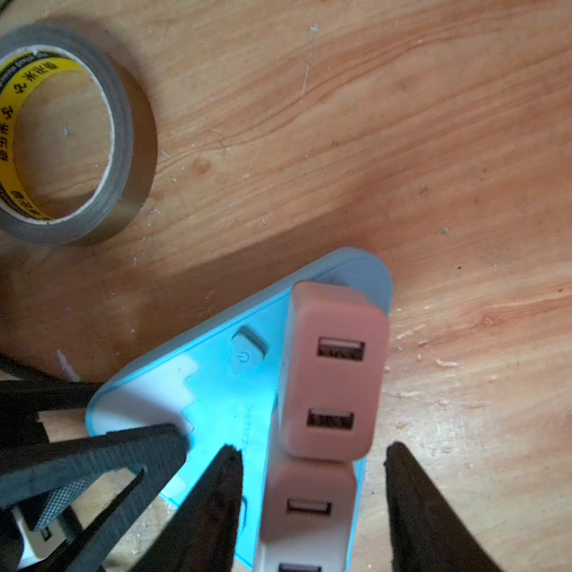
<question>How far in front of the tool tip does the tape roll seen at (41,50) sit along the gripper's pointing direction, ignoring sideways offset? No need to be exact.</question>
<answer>about 5 inches</answer>
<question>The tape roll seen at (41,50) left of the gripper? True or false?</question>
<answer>true</answer>
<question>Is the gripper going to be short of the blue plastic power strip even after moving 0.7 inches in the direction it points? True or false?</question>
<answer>true</answer>
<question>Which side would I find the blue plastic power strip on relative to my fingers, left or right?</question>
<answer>left</answer>
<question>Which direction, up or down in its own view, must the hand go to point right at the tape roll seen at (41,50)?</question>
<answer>up</answer>
